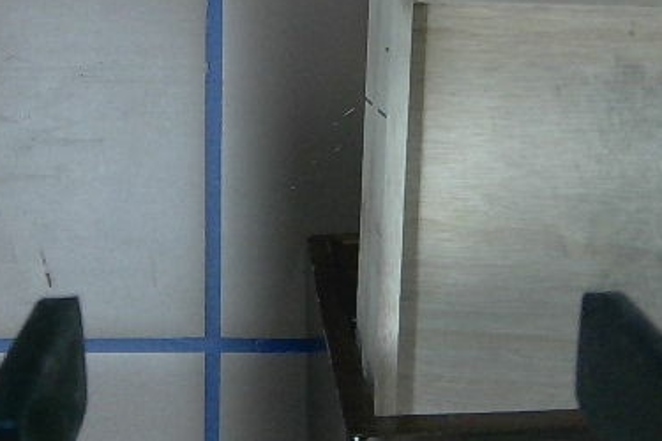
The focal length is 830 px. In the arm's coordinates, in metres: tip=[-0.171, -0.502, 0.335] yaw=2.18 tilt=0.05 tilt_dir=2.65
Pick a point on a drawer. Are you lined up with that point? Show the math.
Drawer: pixel (592, 194)
Going straight down, the gripper lands at: (280, 63)
Error right in the image ≈ 0.139 m
Error up in the image ≈ -0.046 m
Image right, in the arm's axes = (cos(yaw), sin(yaw)) = (cos(2.18), sin(2.18)) = (-0.572, 0.820)
Image up, in the arm's axes = (-sin(yaw), cos(yaw)) = (-0.820, -0.572)
Move = error right × image right + error up × image up = 0.139 × (-0.572, 0.820) + (-0.046) × (-0.820, -0.572) = (-0.042, 0.140) m
Goal = tip + move = (-0.171, -0.502) + (-0.042, 0.140) = (-0.213, -0.362) m
Distance to move = √((-0.042)² + 0.140²) = 0.146 m
Lined up (within 0.02 m)? 0.146 ≥ 0.02, so no
